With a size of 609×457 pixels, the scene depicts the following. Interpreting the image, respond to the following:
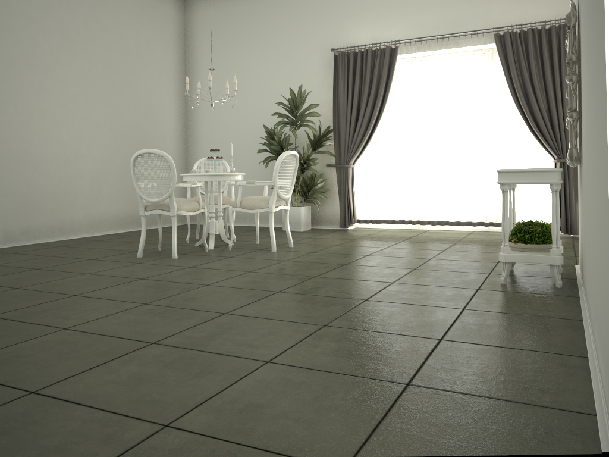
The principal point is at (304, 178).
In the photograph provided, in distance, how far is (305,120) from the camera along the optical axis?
740cm

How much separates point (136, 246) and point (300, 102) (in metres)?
2.98

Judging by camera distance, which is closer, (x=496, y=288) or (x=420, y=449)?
(x=420, y=449)

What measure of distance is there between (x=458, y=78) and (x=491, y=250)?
2695 millimetres

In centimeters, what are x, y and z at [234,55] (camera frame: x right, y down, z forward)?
(-117, -205, 870)

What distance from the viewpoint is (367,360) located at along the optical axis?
216 cm

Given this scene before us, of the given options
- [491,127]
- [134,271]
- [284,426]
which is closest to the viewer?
[284,426]

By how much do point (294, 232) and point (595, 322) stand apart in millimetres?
5433

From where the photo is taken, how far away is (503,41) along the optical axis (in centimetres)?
671

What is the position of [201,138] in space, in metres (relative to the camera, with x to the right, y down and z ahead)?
(-1.76, -0.68, 9.00)

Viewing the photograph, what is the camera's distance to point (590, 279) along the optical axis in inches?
99.7

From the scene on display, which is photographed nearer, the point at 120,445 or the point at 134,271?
the point at 120,445

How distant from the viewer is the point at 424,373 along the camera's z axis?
6.60 ft

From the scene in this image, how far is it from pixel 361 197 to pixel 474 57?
2.45 metres

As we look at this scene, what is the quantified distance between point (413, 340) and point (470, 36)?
18.3ft

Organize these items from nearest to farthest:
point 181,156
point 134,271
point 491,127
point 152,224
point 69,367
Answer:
point 69,367, point 134,271, point 491,127, point 152,224, point 181,156

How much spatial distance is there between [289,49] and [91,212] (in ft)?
12.5

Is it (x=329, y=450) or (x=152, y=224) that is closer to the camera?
(x=329, y=450)

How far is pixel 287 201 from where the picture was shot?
5.80 metres

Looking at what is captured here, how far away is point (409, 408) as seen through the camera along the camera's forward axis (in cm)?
171

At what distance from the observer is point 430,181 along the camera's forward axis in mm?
7272

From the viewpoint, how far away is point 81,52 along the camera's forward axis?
718 centimetres

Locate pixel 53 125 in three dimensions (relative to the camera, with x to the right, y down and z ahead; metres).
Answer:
(-3.24, -0.69, 6.77)
